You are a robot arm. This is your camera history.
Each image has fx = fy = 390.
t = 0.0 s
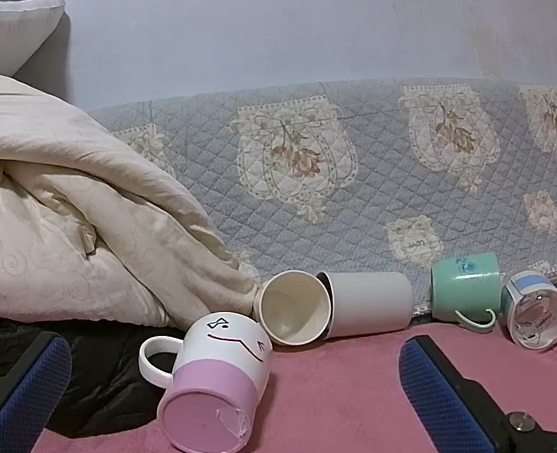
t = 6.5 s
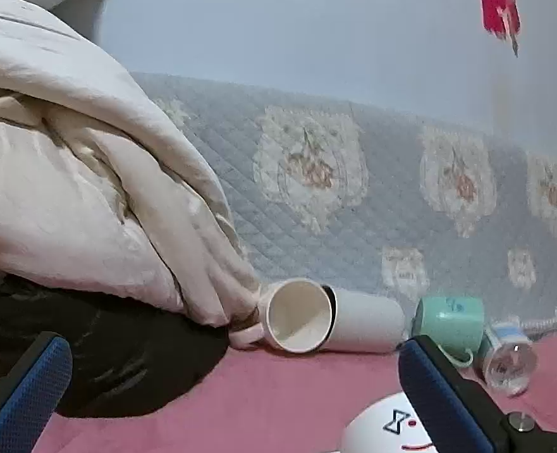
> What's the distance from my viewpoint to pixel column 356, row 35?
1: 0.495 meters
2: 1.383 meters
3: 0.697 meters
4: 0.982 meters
3
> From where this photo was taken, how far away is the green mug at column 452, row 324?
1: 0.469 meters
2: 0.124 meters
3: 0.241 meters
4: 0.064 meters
1
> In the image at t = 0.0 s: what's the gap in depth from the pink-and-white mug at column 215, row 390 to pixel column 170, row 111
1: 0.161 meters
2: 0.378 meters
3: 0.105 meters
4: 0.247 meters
2
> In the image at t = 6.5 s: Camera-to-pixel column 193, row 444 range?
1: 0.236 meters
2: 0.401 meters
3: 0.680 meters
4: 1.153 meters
1
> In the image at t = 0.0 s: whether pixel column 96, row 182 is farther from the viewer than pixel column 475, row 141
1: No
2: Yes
1
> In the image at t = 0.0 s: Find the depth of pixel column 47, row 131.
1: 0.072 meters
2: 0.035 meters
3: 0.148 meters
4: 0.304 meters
4
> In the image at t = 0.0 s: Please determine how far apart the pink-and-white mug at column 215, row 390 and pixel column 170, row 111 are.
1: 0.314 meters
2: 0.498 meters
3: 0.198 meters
2
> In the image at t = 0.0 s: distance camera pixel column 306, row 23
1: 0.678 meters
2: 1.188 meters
1
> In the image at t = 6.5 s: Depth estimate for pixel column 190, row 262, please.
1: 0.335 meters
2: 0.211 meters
1
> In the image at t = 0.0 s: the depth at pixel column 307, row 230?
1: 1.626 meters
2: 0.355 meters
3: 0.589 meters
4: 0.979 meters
3
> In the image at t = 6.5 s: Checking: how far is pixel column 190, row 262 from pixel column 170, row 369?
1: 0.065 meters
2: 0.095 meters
2
